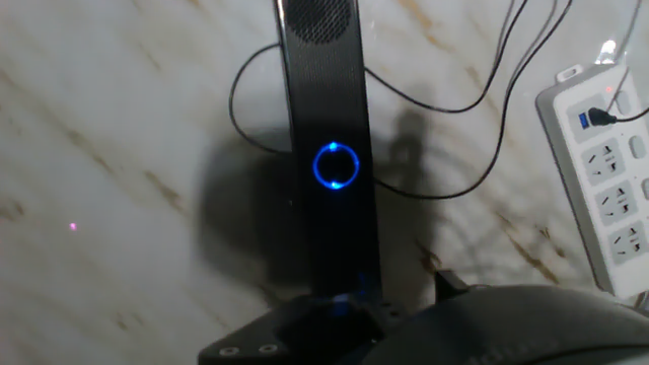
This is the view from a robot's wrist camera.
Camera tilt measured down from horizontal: 75°
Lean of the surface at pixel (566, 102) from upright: 84°
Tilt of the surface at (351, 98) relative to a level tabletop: 3°
